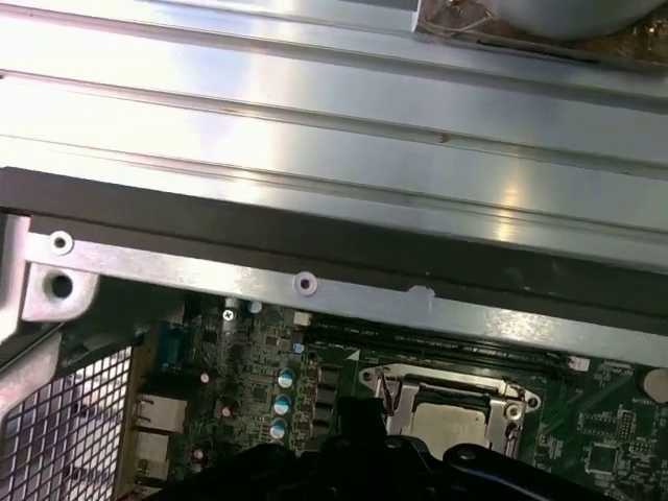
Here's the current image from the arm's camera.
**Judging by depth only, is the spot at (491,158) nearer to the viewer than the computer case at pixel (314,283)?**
no

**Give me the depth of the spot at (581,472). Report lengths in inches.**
9.2

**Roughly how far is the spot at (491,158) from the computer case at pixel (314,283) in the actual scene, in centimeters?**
20.6

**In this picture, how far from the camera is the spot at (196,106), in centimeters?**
24.8

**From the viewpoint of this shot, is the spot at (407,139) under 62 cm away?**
yes

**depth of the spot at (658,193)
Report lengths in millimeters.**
250

